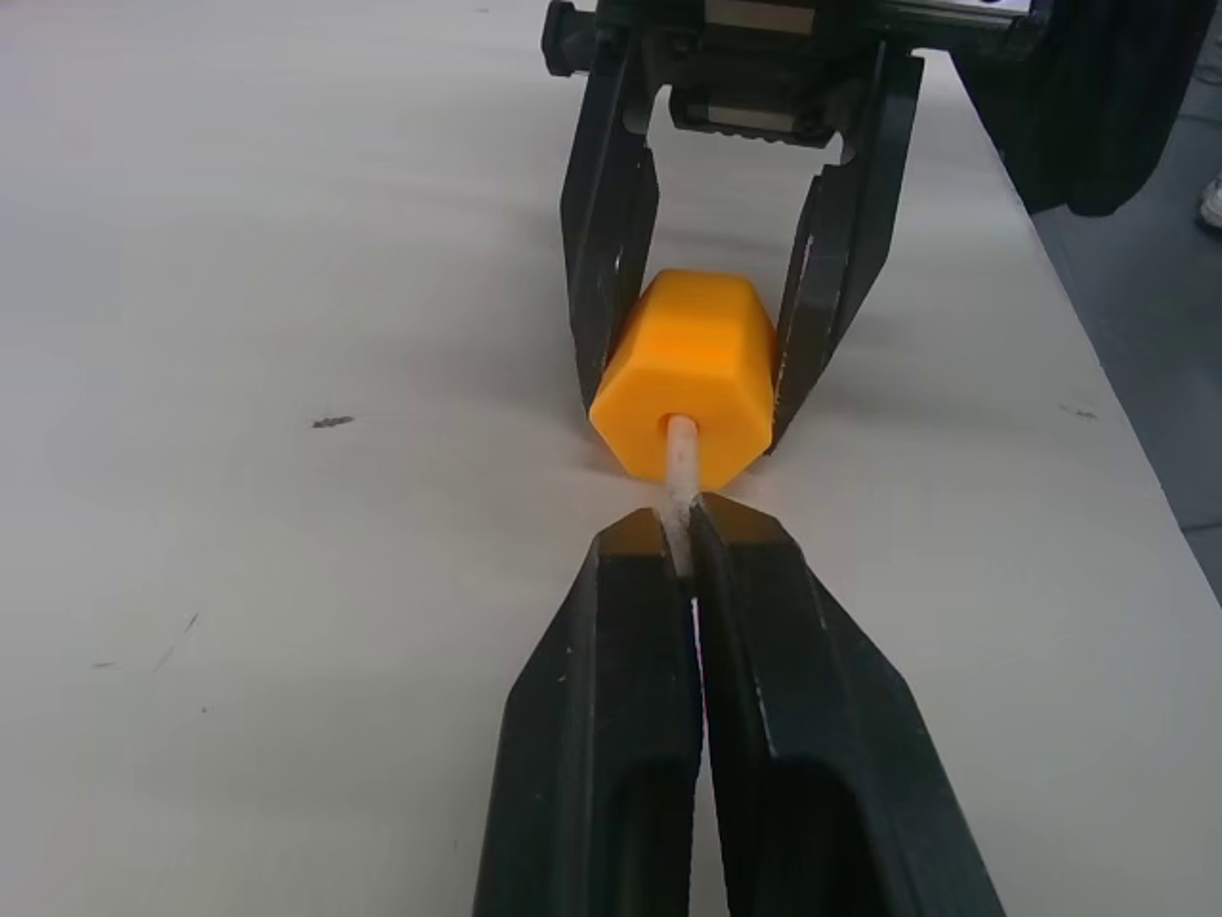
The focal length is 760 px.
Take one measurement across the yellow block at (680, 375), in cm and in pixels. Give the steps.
True span ~ 3.0 cm
Edge pixels: (610, 364), (774, 391)
Span in pixels = sqrt((774 - 610)**2 + (391 - 364)**2) = 166 px
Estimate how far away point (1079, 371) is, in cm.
17.8
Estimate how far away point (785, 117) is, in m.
0.154
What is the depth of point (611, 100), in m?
0.139
